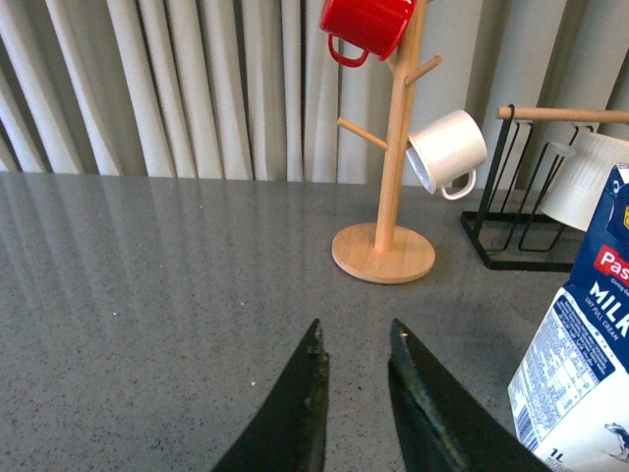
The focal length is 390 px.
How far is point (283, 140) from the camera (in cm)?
67.0
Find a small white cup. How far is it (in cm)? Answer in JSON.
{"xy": [448, 149], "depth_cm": 40.5}
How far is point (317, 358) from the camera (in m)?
0.08
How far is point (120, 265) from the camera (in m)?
0.47
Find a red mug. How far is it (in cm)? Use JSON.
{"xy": [366, 25], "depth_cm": 33.4}
